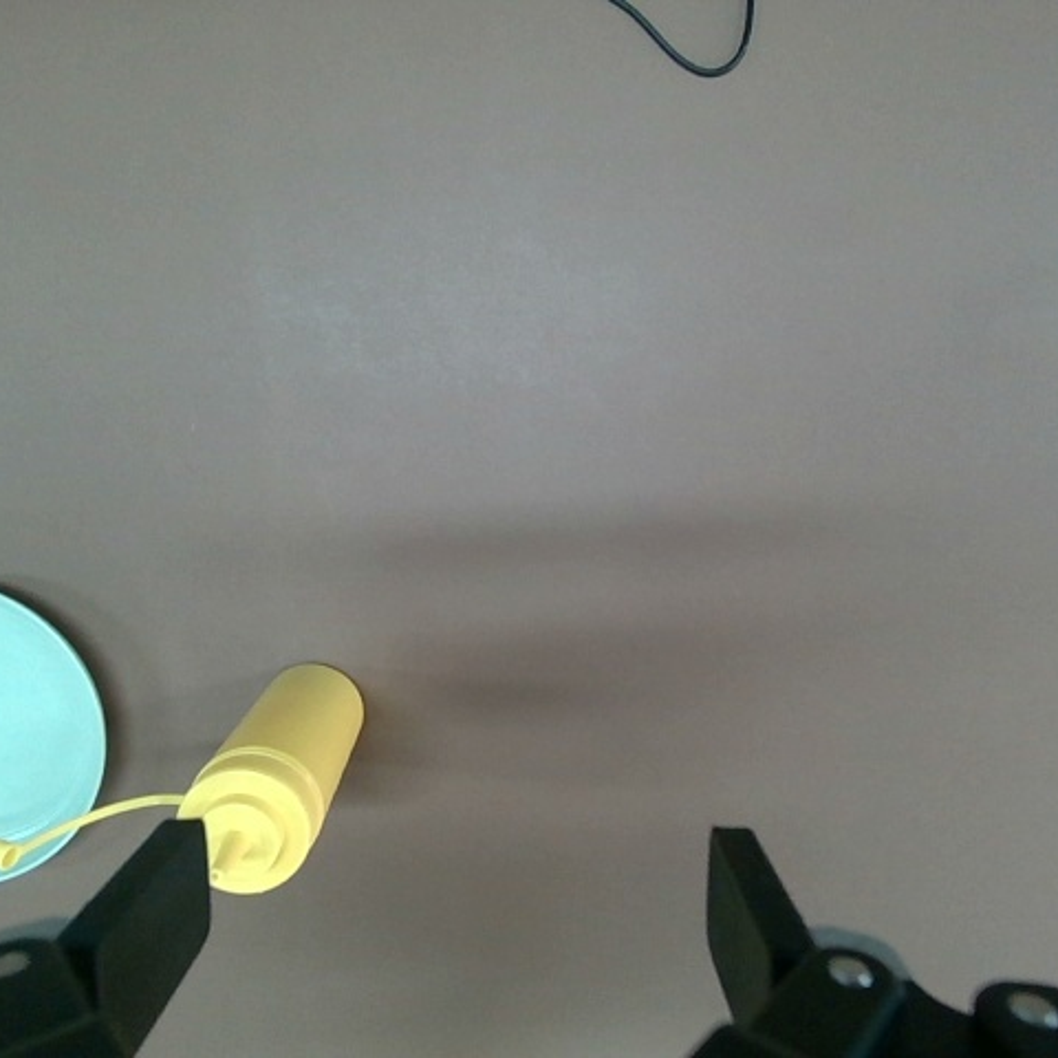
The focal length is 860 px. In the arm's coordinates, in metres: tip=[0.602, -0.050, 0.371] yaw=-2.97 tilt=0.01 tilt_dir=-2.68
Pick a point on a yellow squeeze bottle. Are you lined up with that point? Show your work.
Yellow squeeze bottle: pixel (261, 794)
Where the gripper would land: (496, 561)
Offset right in the picture ≈ -0.108 m
Offset up in the picture ≈ -0.084 m
Picture right, in the arm's axes = (cos(yaw), sin(yaw)) = (cos(-2.97), sin(-2.97)) = (-0.985, -0.171)
Picture up, in the arm's axes = (-sin(yaw), cos(yaw)) = (0.171, -0.985)
Move = offset right × picture right + offset up × picture up = -0.108 × (-0.985, -0.171) + (-0.084) × (0.171, -0.985) = (0.092, 0.101) m
Goal = tip + move = (0.602, -0.050) + (0.092, 0.101) = (0.694, 0.051) m
Length of the move = √(0.092² + 0.101²) = 0.137 m
Lined up (within 0.02 m)? 0.137 ≥ 0.02, so no
